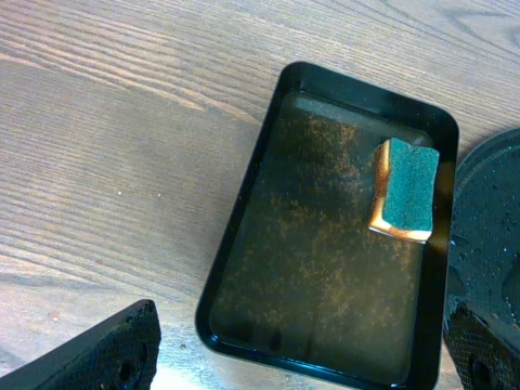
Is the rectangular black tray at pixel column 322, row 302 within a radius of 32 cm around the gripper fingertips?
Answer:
Yes.
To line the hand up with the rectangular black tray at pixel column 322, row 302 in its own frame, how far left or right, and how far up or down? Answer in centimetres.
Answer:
You'd move 1.5 cm right and 14.1 cm down.
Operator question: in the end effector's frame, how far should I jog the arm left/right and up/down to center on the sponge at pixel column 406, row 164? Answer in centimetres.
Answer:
Go 9.7 cm right and 4.8 cm down.
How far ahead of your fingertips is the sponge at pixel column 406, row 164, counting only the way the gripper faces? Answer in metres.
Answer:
Still 0.244 m.
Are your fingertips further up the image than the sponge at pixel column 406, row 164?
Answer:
No.
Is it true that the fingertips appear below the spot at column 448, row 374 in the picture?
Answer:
No.
